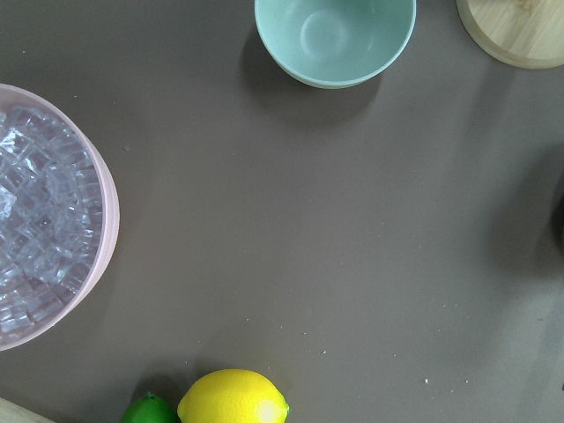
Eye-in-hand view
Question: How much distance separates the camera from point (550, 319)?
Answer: 38.1 centimetres.

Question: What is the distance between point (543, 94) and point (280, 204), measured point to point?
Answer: 27.5 centimetres.

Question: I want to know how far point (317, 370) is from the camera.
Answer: 38.3 centimetres.

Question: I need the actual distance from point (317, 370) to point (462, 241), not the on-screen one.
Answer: 18.3 centimetres.

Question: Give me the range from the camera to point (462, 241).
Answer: 38.6 centimetres.

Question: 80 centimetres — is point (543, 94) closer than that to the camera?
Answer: Yes.

